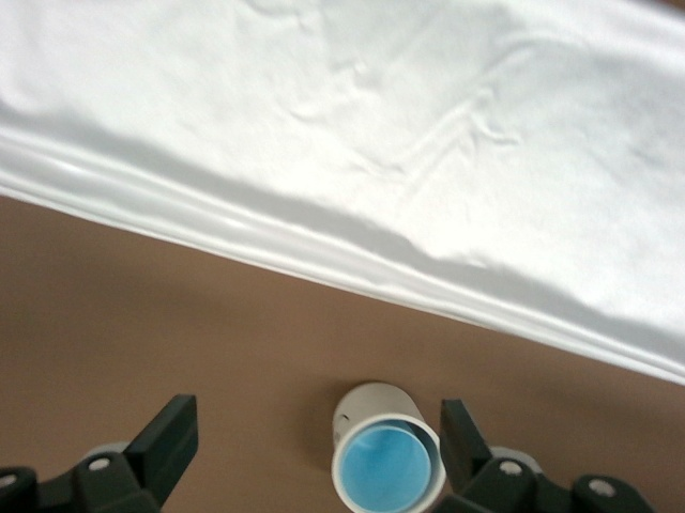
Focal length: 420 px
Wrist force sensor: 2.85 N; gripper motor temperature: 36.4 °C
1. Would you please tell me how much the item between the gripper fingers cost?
I'm sorry, but the price can't be told from a photo.
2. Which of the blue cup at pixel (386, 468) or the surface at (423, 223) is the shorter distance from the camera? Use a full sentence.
The blue cup at pixel (386, 468) and the surface at (423, 223) differ in depth, and the closer of them is the blue cup at pixel (386, 468).
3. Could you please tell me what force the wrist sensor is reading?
It reads 2.85 N.
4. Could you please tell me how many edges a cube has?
Twelve edges.
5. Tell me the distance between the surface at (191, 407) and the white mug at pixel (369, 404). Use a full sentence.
The Euclidean distance from the surface at (191, 407) to the white mug at pixel (369, 404) measures 24.6 centimetres.
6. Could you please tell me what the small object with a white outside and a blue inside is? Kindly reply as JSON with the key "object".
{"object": "cup"}
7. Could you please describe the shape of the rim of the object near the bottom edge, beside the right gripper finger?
Its rim is round.
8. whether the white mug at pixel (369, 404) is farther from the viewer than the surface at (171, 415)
yes
